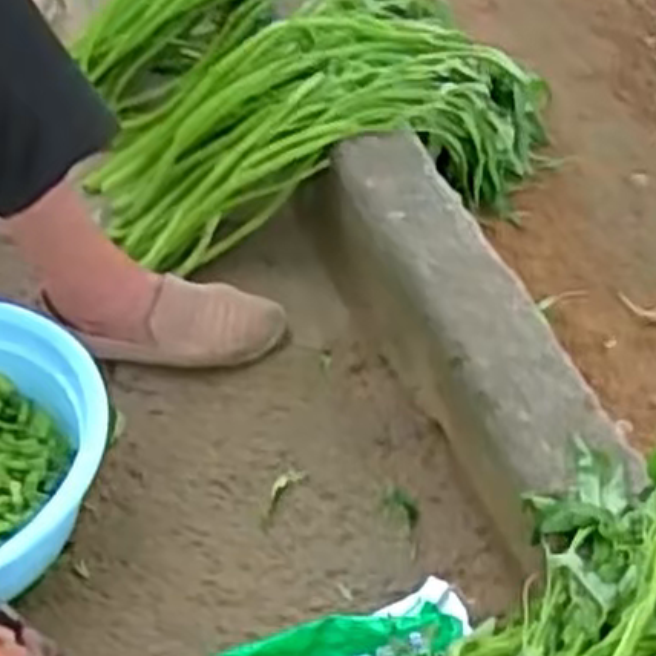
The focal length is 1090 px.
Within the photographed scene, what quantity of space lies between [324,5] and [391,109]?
144 millimetres

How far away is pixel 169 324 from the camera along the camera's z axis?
102.9 cm

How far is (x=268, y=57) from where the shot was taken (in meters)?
1.14

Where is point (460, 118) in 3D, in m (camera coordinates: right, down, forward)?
(0.132, -0.204, 1.092)

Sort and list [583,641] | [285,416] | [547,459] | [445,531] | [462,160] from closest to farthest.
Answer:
[583,641] → [547,459] → [445,531] → [285,416] → [462,160]

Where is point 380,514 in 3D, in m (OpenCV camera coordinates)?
(0.044, 0.156, 0.901)

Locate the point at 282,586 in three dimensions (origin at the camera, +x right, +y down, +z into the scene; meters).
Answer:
(-0.036, 0.207, 0.863)

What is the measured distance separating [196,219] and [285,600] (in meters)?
0.42

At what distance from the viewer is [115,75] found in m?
1.33

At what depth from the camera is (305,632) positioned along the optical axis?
762 millimetres

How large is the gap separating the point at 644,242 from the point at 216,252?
44.4 centimetres

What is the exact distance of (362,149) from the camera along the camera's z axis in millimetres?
1057

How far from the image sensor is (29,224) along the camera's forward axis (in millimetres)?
1150

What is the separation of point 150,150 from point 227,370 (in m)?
0.27

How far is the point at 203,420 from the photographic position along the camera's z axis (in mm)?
1004

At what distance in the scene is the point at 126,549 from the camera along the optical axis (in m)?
0.89

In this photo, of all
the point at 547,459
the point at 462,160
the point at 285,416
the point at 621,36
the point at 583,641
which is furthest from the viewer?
the point at 621,36

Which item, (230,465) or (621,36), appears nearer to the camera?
(230,465)

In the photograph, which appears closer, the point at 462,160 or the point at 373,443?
the point at 373,443

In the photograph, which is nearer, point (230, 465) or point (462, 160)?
point (230, 465)

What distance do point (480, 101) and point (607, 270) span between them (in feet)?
0.71

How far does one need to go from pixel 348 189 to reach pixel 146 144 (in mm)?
256

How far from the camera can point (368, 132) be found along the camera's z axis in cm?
107.0
